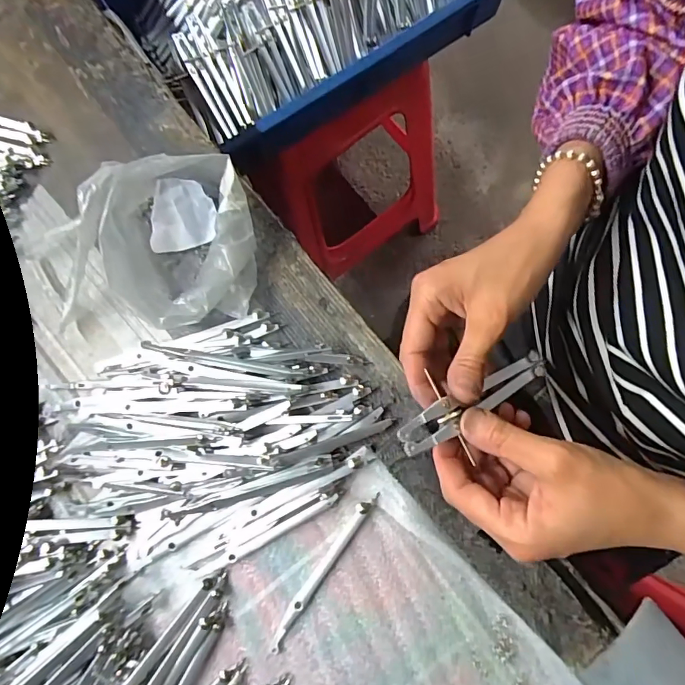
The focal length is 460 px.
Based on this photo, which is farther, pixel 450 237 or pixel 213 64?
pixel 450 237

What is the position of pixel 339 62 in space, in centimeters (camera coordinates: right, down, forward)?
(-0.4, -31.9, 52.9)

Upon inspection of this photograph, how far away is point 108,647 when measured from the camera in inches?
12.18

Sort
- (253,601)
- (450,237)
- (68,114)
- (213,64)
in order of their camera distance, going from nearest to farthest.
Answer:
1. (253,601)
2. (68,114)
3. (213,64)
4. (450,237)

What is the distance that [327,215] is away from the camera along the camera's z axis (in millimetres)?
981

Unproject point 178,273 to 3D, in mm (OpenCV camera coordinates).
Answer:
(-134, -56, 380)

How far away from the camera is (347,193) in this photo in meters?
1.012

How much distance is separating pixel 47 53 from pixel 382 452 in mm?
466

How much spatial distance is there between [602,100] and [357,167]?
32.21 inches

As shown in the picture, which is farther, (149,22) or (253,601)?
(149,22)

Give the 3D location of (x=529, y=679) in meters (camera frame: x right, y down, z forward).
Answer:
(0.121, 0.218, 0.300)

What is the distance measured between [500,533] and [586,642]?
0.390 ft

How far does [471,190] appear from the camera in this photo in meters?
1.036

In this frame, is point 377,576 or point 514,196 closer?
point 377,576

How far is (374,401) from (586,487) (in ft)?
0.516

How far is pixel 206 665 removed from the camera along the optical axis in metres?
0.317

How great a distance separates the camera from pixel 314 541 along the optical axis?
0.331m

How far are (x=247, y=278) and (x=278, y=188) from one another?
322 mm

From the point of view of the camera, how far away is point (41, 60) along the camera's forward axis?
425mm

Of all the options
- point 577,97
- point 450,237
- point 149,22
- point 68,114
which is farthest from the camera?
point 450,237

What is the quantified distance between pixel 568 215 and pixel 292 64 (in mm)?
389

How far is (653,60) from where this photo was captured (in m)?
0.274

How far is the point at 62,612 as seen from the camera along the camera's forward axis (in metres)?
0.318
